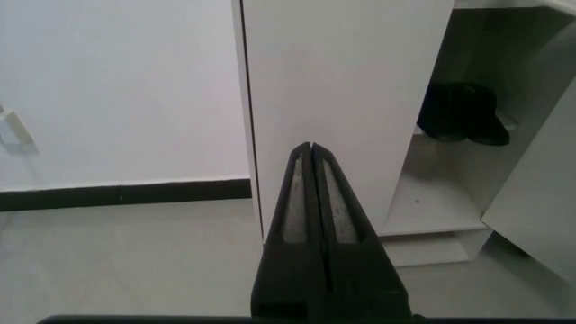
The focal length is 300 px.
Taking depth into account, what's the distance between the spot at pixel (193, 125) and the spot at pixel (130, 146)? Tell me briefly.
0.182 meters or so.

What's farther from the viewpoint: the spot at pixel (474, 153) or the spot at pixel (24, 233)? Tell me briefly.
The spot at pixel (24, 233) is further away.

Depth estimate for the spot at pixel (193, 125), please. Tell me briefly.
Maybe 0.753 meters.

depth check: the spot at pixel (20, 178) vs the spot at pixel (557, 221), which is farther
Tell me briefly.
It would be the spot at pixel (20, 178).

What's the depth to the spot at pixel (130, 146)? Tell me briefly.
Looks like 0.773 meters.

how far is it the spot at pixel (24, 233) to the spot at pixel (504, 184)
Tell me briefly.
Somewhere around 1.226 meters.

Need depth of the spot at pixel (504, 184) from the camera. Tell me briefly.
Estimated at 0.616 meters.

